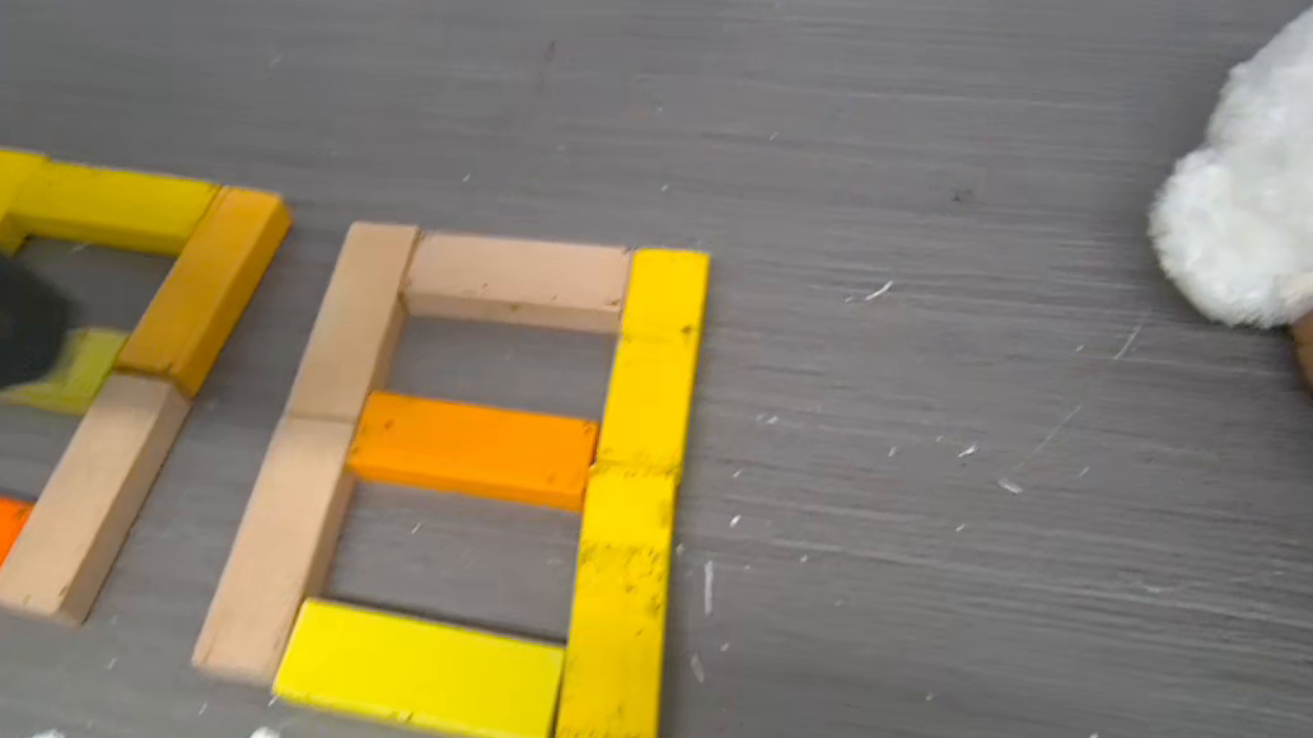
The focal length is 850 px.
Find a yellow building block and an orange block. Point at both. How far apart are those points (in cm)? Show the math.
Yellow building block: at (80, 204), depth ≈ 36.9 cm
Orange block: at (453, 448), depth ≈ 29.9 cm
Difference across the image ≈ 20.2 cm
Depth difference = 36.9 − 29.9 = 7.0 cm
Distance = √(difference across the image² + depth difference²) = √(20.2² + 7.0²) = 21.4 cm
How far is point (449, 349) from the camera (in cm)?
33.3
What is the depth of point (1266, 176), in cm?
28.2
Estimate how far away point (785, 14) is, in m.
0.40
